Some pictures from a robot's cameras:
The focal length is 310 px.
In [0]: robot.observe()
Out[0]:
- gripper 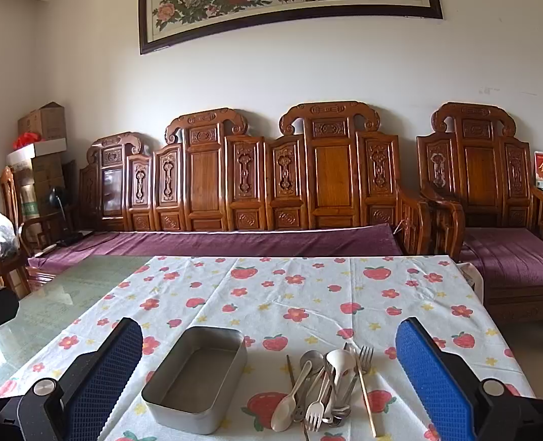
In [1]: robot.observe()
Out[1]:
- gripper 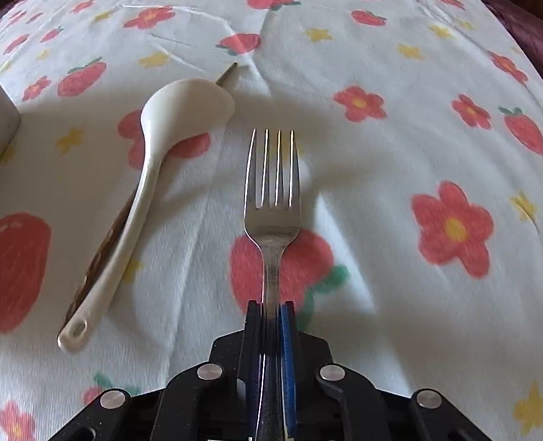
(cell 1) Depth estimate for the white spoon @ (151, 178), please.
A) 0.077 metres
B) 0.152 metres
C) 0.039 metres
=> B
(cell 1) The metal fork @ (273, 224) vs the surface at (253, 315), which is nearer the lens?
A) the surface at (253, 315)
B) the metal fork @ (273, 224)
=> A
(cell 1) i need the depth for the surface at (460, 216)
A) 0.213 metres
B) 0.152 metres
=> B
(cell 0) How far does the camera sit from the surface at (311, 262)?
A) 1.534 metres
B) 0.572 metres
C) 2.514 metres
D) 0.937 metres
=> D
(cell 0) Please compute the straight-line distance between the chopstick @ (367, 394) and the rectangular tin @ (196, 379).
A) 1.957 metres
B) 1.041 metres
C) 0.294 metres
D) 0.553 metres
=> C
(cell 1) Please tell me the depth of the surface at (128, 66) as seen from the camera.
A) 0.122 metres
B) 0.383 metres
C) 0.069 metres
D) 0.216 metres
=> D
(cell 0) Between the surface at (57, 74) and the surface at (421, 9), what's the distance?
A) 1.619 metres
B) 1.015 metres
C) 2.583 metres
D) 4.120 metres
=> C
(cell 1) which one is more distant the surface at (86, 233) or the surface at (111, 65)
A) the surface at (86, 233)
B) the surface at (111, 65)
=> B
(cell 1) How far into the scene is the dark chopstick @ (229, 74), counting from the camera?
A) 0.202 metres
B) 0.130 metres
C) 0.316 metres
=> A
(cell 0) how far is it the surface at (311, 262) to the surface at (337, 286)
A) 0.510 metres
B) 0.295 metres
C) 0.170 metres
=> C
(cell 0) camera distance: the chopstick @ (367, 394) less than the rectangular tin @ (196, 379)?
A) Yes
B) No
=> A
